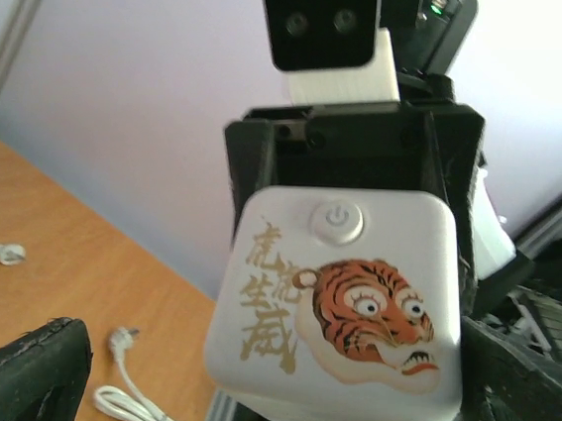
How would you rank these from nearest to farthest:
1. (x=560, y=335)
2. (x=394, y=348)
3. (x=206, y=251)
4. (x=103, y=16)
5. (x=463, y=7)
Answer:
(x=394, y=348), (x=463, y=7), (x=560, y=335), (x=103, y=16), (x=206, y=251)

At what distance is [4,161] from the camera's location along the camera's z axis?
701 mm

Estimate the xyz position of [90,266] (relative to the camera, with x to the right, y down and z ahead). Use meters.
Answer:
(-0.325, 0.096, 0.649)

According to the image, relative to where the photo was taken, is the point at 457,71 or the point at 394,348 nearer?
the point at 394,348

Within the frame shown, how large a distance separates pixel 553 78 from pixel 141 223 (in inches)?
31.61

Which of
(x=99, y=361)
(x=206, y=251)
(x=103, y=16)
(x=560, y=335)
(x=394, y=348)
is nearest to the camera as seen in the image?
(x=394, y=348)

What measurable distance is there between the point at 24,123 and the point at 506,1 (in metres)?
0.915

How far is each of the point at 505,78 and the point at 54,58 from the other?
82.1 centimetres

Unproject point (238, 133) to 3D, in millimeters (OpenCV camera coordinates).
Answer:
(-17, -31, 156)

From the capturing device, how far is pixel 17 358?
2.76 inches

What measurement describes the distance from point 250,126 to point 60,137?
76.9 centimetres

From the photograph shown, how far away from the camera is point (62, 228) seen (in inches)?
26.45

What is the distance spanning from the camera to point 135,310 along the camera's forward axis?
0.642 m

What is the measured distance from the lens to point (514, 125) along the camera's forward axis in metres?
0.672

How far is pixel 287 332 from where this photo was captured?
86 millimetres

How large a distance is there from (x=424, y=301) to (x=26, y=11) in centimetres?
87.6

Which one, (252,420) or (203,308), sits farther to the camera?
(203,308)

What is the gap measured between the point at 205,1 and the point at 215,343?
712 mm

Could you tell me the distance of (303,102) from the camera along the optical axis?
172mm

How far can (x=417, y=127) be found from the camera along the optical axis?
15.6 centimetres

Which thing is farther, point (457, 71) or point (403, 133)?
point (457, 71)

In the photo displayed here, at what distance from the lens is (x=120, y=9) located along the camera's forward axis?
683mm

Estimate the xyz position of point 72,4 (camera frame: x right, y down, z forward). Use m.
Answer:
(-0.384, -0.381, 0.687)
